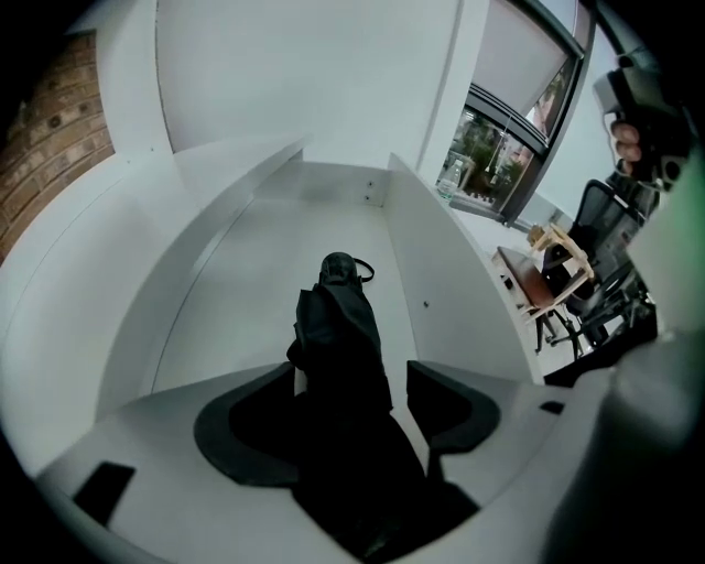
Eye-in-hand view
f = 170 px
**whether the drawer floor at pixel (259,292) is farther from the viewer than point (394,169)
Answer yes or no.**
No

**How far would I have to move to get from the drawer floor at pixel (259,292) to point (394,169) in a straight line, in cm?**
~30.4 cm

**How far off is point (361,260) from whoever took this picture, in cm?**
~22.9 cm

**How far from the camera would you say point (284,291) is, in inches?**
~7.4 in

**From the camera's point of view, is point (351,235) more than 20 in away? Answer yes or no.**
No

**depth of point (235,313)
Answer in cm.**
~16.1 cm

